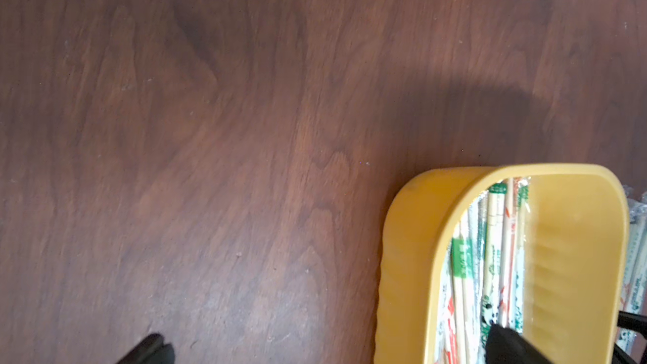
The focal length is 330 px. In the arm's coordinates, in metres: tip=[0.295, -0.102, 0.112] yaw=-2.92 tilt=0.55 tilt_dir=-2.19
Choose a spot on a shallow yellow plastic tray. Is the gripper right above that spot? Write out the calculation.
Shallow yellow plastic tray: pixel (576, 194)
Going straight down, the gripper lands at: (259, 226)
Gap right in the image: about 0.212 m
Gap up in the image: about 0.004 m
Image right, in the arm's axes = (cos(yaw), sin(yaw)) = (cos(-2.92), sin(-2.92)) = (-0.976, -0.220)
Image up, in the arm's axes = (-sin(yaw), cos(yaw)) = (0.220, -0.976)
Move = gap right * image right + gap up * image up = 0.212 * (-0.976, -0.220) + 0.004 * (0.220, -0.976) = (-0.206, -0.051) m
Target = tip + move = (0.295, -0.102) + (-0.206, -0.051) = (0.089, -0.153) m
Length of the move = sqrt((-0.206)^2 + (-0.051)^2) = 0.212 m
Lined up (within 0.02 m)? 0.212 >= 0.02, so no
